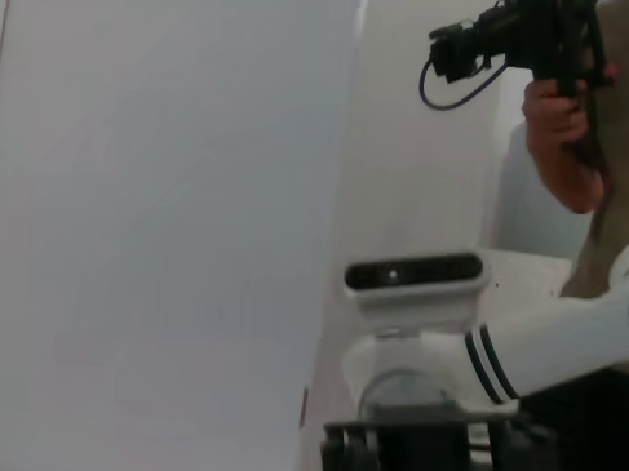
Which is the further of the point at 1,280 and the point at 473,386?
the point at 1,280

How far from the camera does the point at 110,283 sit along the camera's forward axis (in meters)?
0.881

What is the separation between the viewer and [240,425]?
0.873m

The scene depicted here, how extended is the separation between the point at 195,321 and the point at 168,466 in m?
0.161

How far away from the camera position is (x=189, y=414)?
0.873 m

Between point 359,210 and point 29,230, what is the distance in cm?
96.9

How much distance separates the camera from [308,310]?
0.881 metres

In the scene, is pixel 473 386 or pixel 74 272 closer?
pixel 473 386

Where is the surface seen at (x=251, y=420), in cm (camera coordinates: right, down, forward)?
(-7.0, 20.6, 87.4)

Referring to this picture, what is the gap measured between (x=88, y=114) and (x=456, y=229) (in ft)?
3.397

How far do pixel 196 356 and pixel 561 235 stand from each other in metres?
2.370

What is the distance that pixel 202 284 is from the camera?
88.1 centimetres

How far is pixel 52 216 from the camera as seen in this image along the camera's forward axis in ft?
2.919

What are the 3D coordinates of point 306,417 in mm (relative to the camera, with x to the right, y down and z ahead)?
(-9, 203, 877)

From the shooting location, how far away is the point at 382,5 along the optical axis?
1.778 metres

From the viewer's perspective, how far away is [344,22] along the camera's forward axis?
34.26 inches
